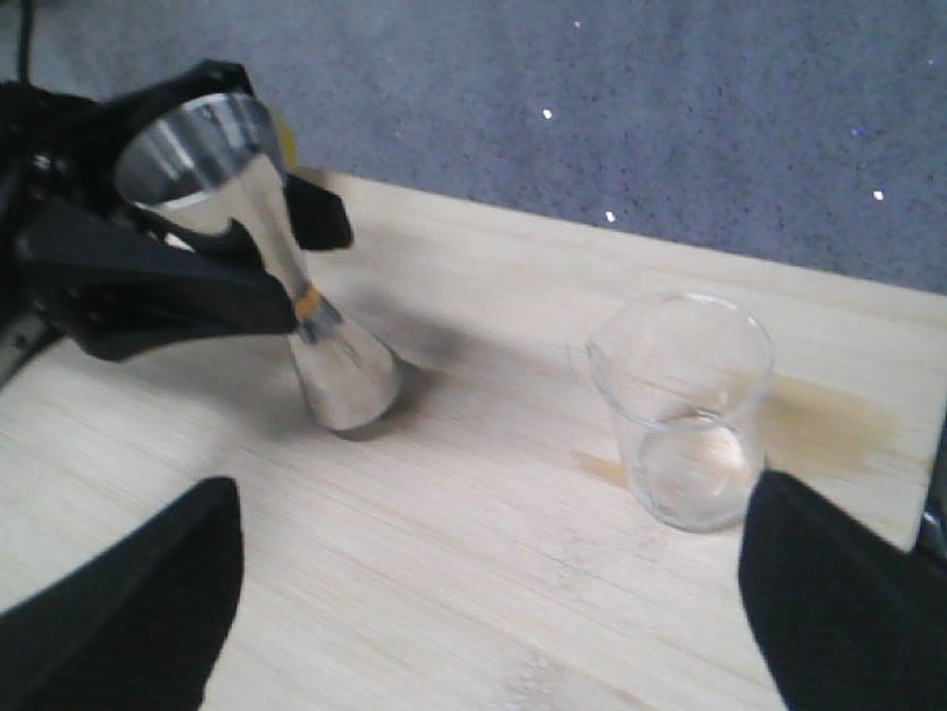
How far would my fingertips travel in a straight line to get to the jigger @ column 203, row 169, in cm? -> 16.3
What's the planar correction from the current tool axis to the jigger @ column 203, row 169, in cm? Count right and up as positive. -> -8.8, 3.3
